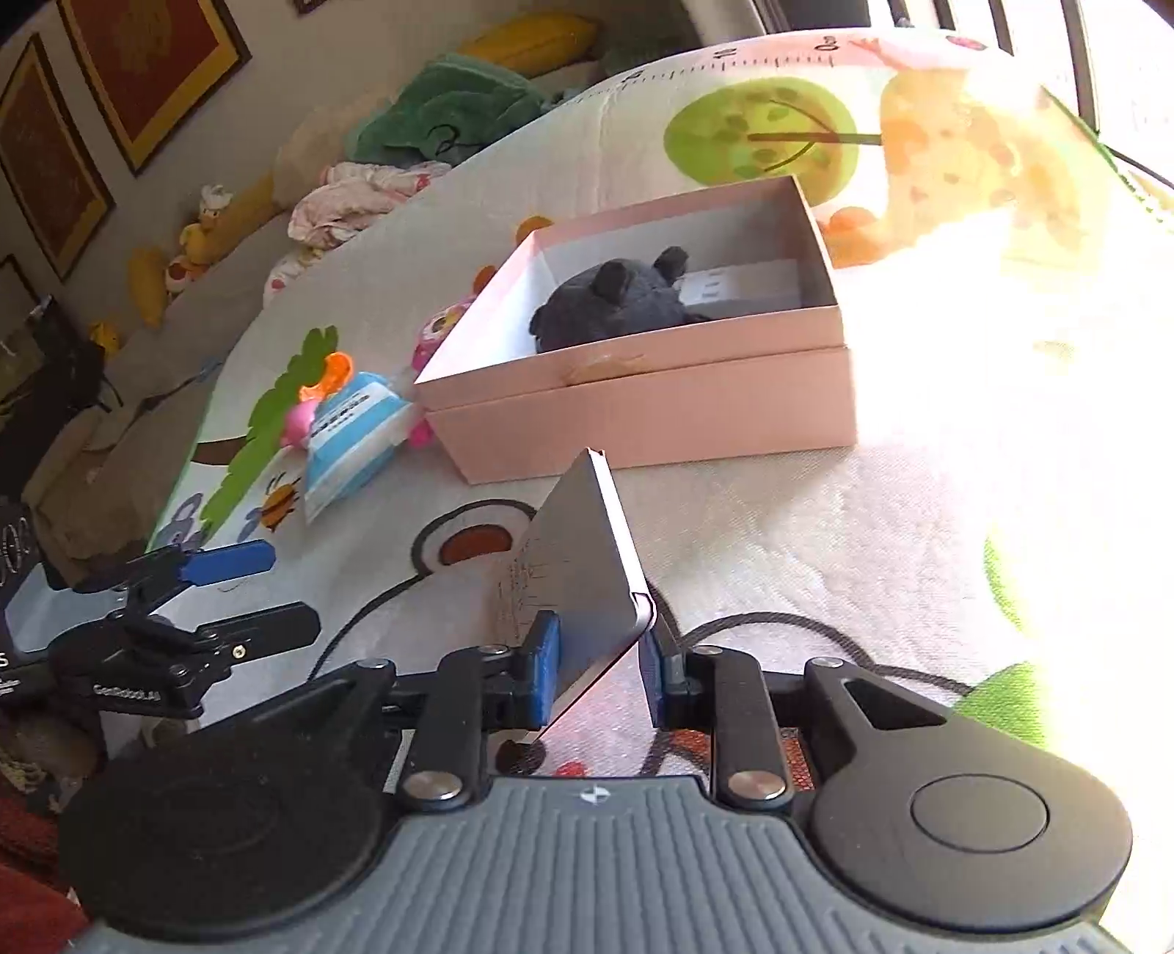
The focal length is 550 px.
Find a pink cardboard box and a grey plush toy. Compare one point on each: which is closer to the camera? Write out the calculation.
Pink cardboard box: pixel (760, 379), depth ≈ 20.8 cm
Grey plush toy: pixel (621, 296), depth ≈ 25.1 cm
Comparison: 20.8 < 25.1
Closer to the camera: pink cardboard box
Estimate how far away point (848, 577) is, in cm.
18.2
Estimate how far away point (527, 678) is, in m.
0.09
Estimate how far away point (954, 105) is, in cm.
30.1
